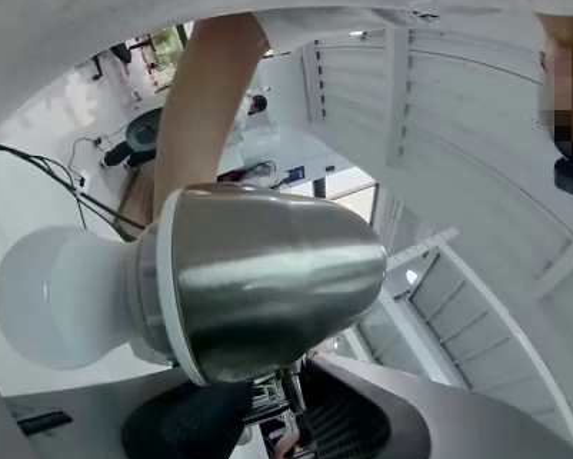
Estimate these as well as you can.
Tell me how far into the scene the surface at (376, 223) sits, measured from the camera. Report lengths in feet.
~21.0 ft
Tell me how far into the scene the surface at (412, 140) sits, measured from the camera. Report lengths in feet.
~6.5 ft
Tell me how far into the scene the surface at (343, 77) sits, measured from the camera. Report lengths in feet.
~8.6 ft
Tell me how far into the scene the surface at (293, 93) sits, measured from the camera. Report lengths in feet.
~10.6 ft
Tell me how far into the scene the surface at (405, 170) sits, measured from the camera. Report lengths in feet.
~7.2 ft
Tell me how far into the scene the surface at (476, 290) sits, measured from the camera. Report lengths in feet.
~2.4 ft
